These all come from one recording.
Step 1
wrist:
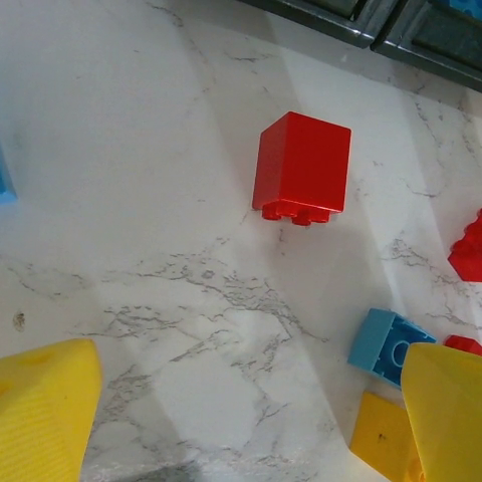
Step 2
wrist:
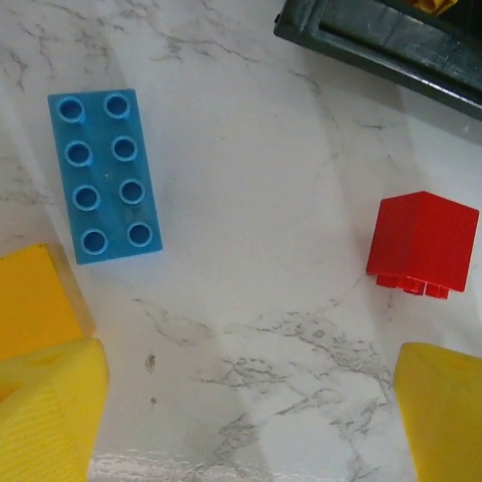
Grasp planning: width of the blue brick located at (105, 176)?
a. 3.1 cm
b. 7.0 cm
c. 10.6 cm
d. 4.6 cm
a
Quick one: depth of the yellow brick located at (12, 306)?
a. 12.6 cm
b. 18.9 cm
a
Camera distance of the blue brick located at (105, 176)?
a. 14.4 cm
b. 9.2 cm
a
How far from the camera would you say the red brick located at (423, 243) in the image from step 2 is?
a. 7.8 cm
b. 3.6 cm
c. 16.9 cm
c
